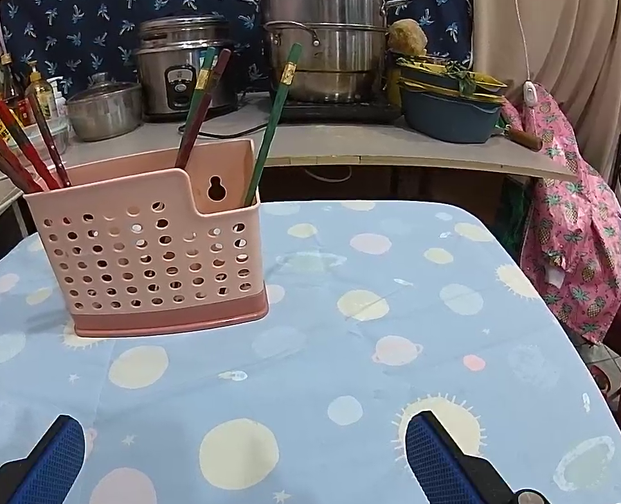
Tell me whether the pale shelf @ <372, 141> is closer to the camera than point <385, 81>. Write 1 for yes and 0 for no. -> 1
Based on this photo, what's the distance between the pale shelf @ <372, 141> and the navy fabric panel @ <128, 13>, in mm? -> I'd say 820 mm.
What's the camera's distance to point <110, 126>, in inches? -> 31.1 in.
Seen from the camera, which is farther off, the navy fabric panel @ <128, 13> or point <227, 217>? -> I think the navy fabric panel @ <128, 13>.
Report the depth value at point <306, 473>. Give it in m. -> 0.219 m from the camera.
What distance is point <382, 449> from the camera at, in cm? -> About 23.5 cm from the camera.
